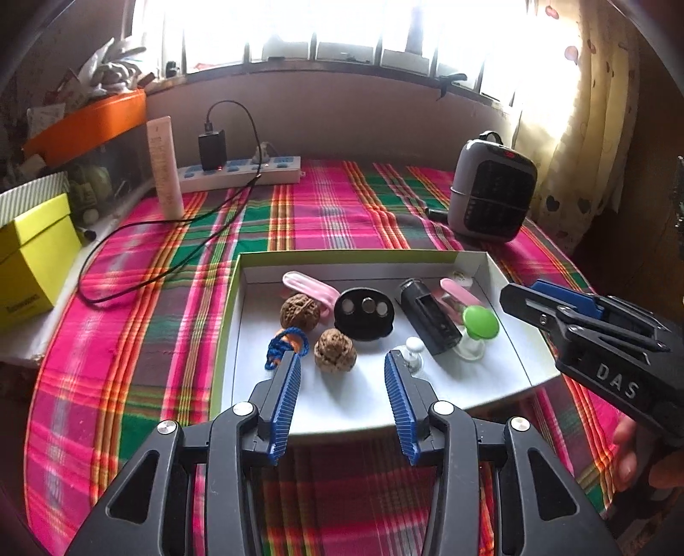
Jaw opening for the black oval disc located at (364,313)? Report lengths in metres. Measured across, the black oval disc located at (364,313) comes to 0.047 m.
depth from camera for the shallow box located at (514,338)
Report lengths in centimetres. The depth of the shallow box located at (514,338) is 20.3 cm.
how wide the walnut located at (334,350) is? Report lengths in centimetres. The breadth of the walnut located at (334,350) is about 2.7 cm.
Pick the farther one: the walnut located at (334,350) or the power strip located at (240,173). Comparing how far the walnut located at (334,350) and the power strip located at (240,173) are from the camera, the farther is the power strip.
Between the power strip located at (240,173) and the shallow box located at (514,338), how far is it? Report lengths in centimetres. The distance of the shallow box located at (514,338) from the power strip located at (240,173) is about 43.0 cm.
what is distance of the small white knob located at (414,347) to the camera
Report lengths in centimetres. The distance from the camera to the small white knob located at (414,347) is 16.1 cm.
